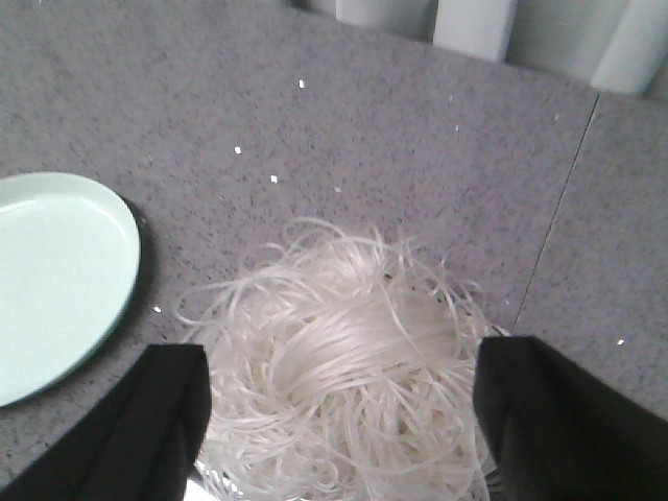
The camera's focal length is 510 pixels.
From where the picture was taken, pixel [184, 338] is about 13.2 in away.
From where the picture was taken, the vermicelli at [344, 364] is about 11.4 in away.
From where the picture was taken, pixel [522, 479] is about 3.1 in away.
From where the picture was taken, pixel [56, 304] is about 13.9 in away.
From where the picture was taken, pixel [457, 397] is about 10.9 in away.
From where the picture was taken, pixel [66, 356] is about 13.0 in away.
